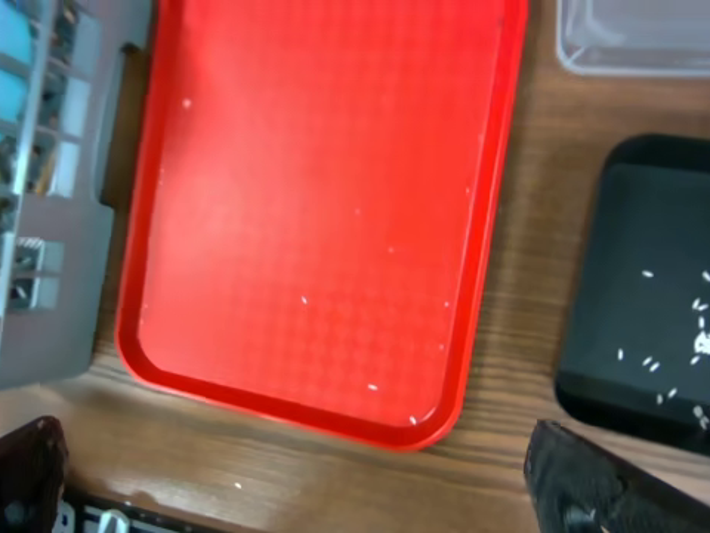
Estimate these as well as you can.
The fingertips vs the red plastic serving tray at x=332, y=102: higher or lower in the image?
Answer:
Lower
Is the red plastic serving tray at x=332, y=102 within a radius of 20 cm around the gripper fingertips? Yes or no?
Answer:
No
